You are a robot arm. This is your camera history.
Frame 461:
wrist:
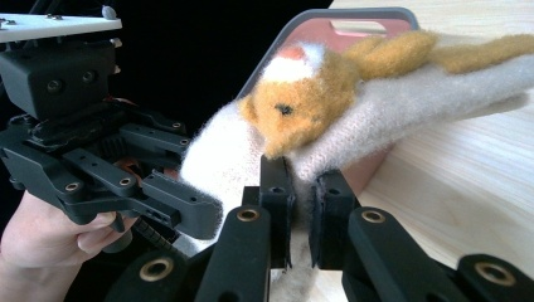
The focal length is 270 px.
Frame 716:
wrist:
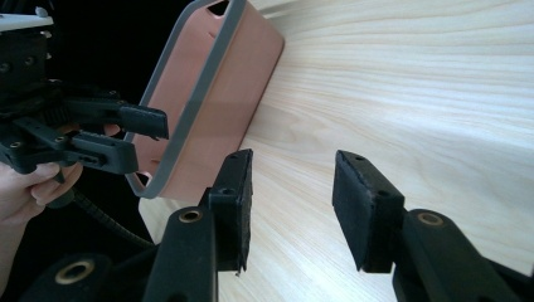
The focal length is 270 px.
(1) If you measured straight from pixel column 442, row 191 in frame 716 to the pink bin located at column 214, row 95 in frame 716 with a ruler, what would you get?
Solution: 0.232 metres
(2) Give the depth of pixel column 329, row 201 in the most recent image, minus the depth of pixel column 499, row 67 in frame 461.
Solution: 0.135 metres
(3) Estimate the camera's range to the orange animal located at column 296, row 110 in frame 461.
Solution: 0.090 metres
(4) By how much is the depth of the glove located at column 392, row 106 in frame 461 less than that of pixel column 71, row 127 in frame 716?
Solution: 0.148 metres
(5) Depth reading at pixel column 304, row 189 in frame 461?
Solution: 0.091 metres
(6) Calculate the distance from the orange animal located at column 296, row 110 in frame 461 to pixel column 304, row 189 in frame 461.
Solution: 0.026 metres
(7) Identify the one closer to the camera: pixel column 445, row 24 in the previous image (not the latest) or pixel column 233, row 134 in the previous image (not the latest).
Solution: pixel column 233, row 134 in the previous image (not the latest)
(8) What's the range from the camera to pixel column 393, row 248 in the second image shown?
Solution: 0.073 metres
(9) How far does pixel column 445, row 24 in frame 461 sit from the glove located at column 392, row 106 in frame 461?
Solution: 0.308 metres
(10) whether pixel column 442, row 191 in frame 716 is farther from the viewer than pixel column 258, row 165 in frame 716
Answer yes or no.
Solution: no
